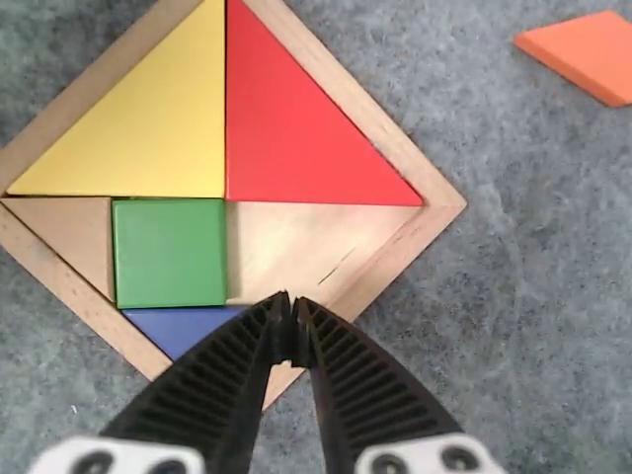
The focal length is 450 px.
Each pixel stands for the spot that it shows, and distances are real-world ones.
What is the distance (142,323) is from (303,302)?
6.1cm

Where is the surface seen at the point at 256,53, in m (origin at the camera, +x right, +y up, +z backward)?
(-0.019, 0.061, -0.152)

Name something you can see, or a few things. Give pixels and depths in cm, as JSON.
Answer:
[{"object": "square wooden tray", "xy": [434, 211], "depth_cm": 16.5}, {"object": "red triangle", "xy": [291, 129], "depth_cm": 15.4}, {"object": "dark blue triangle", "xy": [173, 327], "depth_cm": 15.6}, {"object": "orange parallelogram", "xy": [588, 50], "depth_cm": 16.8}, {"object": "yellow triangle", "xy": [149, 129], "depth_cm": 15.0}, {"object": "green square", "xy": [169, 252], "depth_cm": 15.4}]

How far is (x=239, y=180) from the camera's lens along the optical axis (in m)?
0.15

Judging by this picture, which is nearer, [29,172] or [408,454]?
[408,454]

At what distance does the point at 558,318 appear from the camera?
7.04 inches

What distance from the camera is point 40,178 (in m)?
0.15

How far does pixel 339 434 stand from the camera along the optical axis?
8.3 centimetres

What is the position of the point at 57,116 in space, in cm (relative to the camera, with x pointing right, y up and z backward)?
(-8.3, 3.9, -14.7)

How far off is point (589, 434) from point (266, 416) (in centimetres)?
13.1

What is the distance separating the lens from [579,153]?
0.18 meters

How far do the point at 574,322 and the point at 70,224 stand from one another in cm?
19.1

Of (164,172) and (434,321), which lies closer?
(164,172)

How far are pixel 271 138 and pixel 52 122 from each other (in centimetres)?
7.1

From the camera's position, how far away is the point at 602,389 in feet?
0.60

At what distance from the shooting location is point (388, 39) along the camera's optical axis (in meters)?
0.17

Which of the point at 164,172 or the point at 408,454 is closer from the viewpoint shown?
the point at 408,454

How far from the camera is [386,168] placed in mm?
159
